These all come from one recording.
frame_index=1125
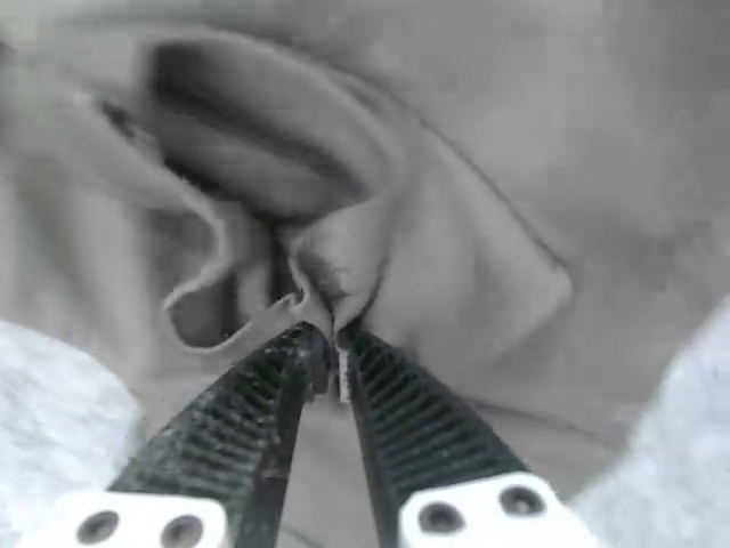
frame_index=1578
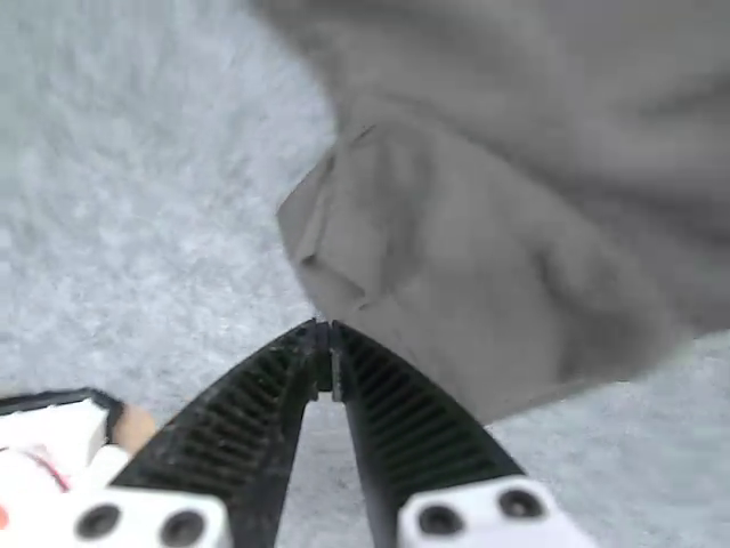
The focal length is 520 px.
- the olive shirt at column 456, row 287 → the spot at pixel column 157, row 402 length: 12.1cm.
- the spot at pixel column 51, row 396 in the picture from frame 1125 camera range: 13.8cm.
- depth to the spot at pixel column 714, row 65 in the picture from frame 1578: 13.8cm.
